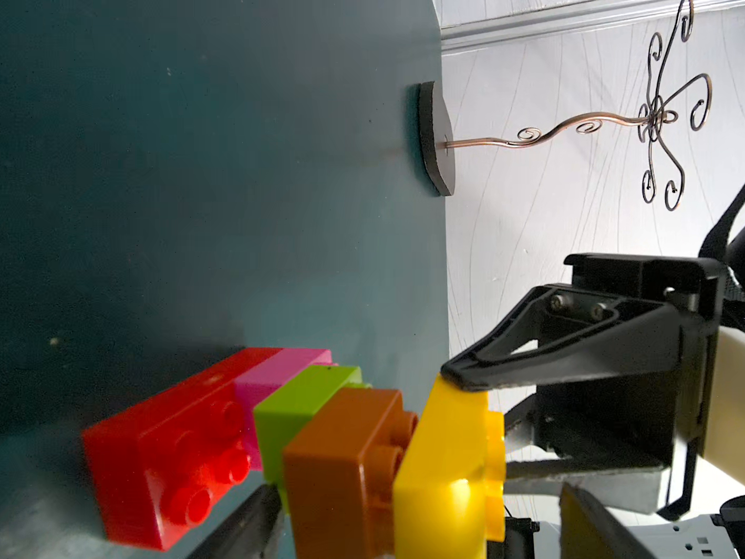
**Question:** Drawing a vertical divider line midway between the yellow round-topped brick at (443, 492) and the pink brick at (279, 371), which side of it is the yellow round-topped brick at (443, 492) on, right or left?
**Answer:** right

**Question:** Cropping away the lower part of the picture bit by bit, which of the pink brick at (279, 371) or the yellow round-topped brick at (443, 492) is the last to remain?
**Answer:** the pink brick

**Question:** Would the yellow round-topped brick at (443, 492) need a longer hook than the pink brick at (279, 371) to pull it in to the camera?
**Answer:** no

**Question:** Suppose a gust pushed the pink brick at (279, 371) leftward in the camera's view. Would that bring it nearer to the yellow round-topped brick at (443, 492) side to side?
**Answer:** no

